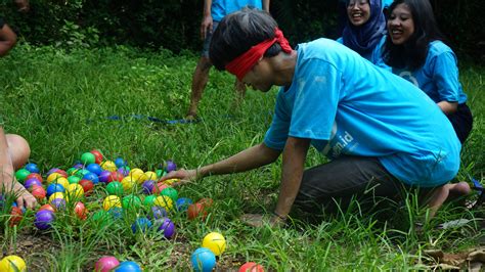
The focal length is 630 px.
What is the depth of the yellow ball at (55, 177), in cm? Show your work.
Edge pixels: (47, 182), (60, 173)
Actual span ≈ 8.7 cm
Span in the image = √((60 - 47)² + (182 - 173)²) = 16 px
Depth = focal length × actual span / span in the image = 630 × 8.7 / 16 = 342.6 cm
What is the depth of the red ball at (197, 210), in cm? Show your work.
Edge pixels: (187, 211), (206, 211)
Actual span ≈ 9.2 cm
Span in the image = 206 - 187 = 19 px
Depth = focal length × actual span / span in the image = 630 × 9.2 / 19 = 305.1 cm
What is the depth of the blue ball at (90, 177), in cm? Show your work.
Edge pixels: (83, 174), (99, 182)
Actual span ≈ 9.5 cm
Span in the image = √((99 - 83)² + (182 - 174)²) = 18 px
Depth = focal length × actual span / span in the image = 630 × 9.5 / 18 = 332.5 cm
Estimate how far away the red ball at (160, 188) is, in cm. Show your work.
Edge pixels: (152, 193), (165, 183)
Actual span ≈ 8.8 cm
Span in the image = √((165 - 152)² + (193 - 183)²) = 16 px
Depth = focal length × actual span / span in the image = 630 × 8.8 / 16 = 346.5 cm
